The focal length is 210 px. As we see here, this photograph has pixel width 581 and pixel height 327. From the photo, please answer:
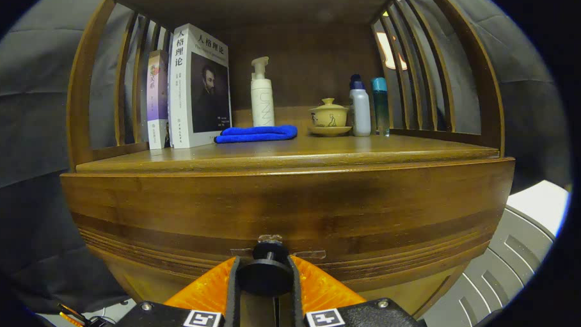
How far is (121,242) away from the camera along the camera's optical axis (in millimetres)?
175

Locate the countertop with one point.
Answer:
(295, 152)

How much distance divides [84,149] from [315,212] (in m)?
0.319

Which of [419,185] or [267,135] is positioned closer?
[419,185]

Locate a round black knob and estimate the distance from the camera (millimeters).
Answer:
(264, 274), 121 millimeters

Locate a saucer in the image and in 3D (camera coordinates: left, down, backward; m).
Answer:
(330, 131), at (-0.078, -0.071, -0.397)

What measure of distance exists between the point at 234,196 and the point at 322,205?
0.070 metres

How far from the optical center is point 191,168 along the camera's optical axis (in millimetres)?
169

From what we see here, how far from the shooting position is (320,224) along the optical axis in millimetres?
161

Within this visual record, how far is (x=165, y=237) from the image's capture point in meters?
0.169

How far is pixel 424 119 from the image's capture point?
341mm

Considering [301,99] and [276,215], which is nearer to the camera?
[276,215]

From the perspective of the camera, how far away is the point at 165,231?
0.551 feet

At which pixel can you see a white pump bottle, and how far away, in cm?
(262, 95), 40.7 cm

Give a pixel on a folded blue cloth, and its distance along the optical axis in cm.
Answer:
[256, 134], 37.4 cm

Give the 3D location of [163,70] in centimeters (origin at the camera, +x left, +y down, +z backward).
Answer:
(25.3, -22.7, -33.4)

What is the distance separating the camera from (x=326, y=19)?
439mm

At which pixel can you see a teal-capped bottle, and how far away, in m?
(380,104), 0.415 m

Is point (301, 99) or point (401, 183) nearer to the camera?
point (401, 183)

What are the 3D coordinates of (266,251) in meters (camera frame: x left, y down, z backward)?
(0.017, 0.078, -0.148)

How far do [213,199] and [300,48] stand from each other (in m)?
0.513

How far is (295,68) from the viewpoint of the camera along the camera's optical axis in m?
0.498

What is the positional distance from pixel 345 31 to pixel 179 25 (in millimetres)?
452
